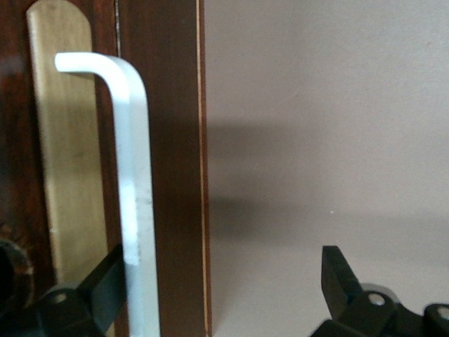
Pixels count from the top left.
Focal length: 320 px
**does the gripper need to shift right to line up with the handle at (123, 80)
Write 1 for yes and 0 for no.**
0

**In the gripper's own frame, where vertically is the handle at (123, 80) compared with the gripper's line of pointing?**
0.089 m up

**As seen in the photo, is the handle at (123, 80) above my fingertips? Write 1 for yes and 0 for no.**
1

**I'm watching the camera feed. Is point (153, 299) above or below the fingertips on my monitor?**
below

